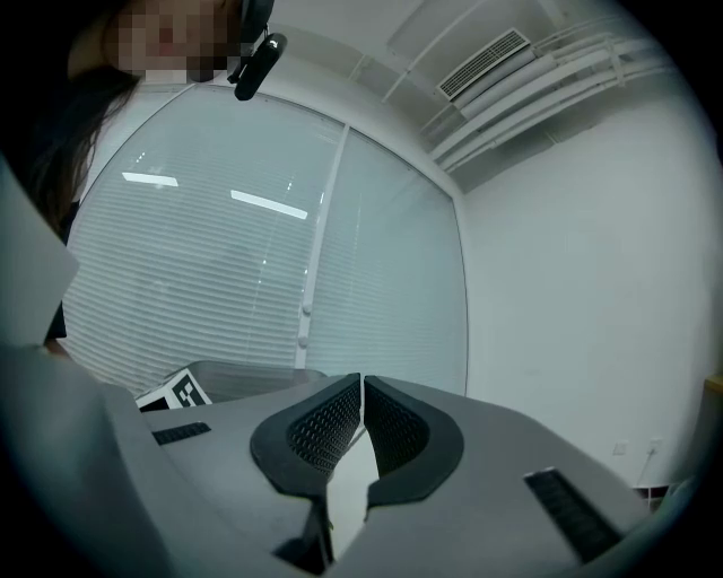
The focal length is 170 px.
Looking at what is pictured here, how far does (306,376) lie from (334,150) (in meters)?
1.05

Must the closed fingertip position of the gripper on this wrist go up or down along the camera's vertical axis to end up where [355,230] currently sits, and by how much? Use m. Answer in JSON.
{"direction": "up", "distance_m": 0.309}

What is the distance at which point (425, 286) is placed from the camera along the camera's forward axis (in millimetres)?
893

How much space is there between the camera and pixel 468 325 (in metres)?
1.04

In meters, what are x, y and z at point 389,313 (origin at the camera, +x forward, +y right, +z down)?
(0.738, 0.117, 0.108)

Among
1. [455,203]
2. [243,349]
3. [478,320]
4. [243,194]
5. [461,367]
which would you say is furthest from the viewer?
[455,203]

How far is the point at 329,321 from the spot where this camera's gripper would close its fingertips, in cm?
50.8

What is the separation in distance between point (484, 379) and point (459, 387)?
20.0 centimetres

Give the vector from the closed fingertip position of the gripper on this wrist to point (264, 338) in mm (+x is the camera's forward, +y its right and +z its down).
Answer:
(373, -297, 101)

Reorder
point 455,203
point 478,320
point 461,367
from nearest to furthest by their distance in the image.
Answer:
1. point 461,367
2. point 478,320
3. point 455,203

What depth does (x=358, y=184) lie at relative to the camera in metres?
0.80

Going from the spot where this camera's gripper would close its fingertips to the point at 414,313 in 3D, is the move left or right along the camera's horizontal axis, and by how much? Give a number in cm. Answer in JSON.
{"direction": "right", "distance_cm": 26.0}

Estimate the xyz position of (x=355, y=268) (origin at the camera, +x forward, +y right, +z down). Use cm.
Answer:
(69.3, -3.0, -8.4)

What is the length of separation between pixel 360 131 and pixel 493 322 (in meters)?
1.58

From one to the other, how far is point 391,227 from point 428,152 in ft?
3.98

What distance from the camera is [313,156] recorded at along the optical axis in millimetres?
690

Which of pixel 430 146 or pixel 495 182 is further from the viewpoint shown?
pixel 430 146

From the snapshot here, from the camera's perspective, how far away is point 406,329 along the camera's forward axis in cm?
76.9

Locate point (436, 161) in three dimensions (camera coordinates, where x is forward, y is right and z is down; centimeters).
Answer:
(135.2, 71.7, -122.8)

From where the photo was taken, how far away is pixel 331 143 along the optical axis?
0.76 m

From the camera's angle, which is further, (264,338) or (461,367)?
(461,367)

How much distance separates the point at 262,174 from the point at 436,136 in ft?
6.20

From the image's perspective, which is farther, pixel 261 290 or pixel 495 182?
pixel 495 182

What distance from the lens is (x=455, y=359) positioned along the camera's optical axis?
92.6cm

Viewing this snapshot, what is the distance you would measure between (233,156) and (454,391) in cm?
165.4

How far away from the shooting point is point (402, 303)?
2.587ft

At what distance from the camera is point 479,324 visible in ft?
3.54
